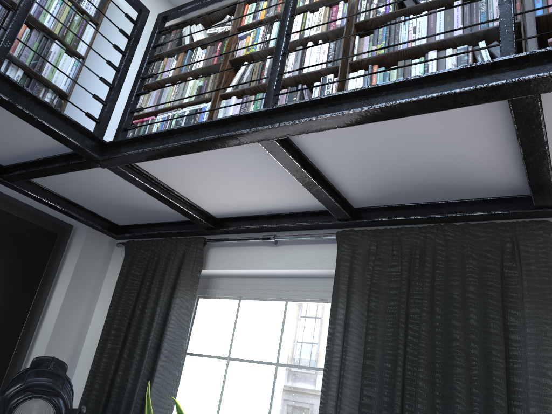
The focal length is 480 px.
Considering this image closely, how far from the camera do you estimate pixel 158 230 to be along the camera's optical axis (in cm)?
316

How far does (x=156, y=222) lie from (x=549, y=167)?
7.56 feet

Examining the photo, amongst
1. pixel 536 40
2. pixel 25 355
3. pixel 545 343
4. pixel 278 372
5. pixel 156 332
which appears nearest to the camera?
pixel 545 343

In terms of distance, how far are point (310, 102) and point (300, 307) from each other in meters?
1.31

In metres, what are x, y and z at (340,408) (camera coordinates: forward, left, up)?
(1.96, -0.27, -0.91)

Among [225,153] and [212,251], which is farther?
[212,251]

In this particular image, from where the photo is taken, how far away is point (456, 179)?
2.00 m

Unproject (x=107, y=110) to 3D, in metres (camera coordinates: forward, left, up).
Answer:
(2.29, 0.81, 0.37)

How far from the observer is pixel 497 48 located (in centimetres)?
220

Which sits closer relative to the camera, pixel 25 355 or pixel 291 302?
pixel 291 302

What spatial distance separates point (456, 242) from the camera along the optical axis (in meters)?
2.05

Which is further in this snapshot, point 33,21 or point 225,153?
point 33,21

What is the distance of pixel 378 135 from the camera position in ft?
5.89

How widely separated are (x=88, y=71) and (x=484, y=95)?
2.79m

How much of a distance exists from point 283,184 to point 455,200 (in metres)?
0.80

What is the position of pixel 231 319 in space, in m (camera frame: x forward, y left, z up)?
(2.78, 0.26, -0.77)

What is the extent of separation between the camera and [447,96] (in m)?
1.41

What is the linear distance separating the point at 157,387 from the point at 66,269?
3.67 feet

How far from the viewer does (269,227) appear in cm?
266

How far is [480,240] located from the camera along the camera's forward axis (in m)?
2.01

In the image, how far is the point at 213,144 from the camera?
191cm

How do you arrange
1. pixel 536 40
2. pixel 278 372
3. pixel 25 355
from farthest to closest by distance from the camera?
1. pixel 25 355
2. pixel 278 372
3. pixel 536 40

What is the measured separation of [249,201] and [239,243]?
0.35 m
